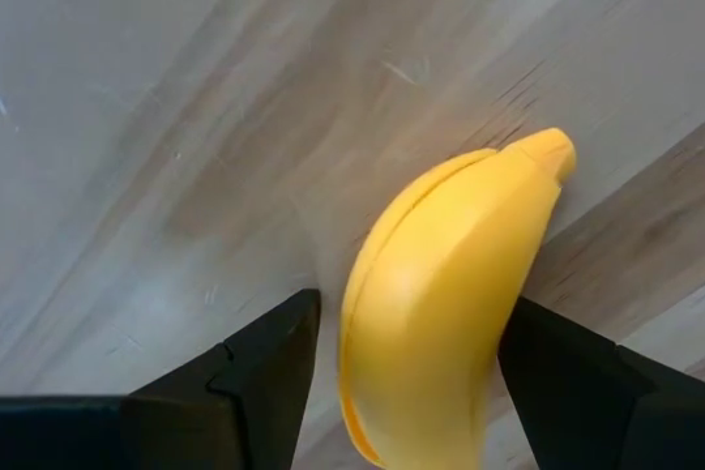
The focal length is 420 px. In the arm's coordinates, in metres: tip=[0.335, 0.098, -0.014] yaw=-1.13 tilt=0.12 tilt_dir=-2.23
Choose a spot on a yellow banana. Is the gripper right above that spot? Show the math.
Yellow banana: pixel (443, 287)
Where the gripper would land: (413, 313)
Gap right in the image ≈ 0.003 m
Gap up in the image ≈ 0.020 m
Image right, in the arm's axes = (cos(yaw), sin(yaw)) = (cos(-1.13), sin(-1.13)) = (0.427, -0.904)
Image up, in the arm's axes = (-sin(yaw), cos(yaw)) = (0.904, 0.427)
Move = gap right × image right + gap up × image up = 0.003 × (0.427, -0.904) + 0.020 × (0.904, 0.427) = (0.019, 0.006) m
Goal = tip + move = (0.335, 0.098) + (0.019, 0.006) = (0.354, 0.104) m
Distance to move = √(0.019² + 0.006²) = 0.01992 m
Lined up (within 0.02 m)? 0.01992 < 0.02, so yes
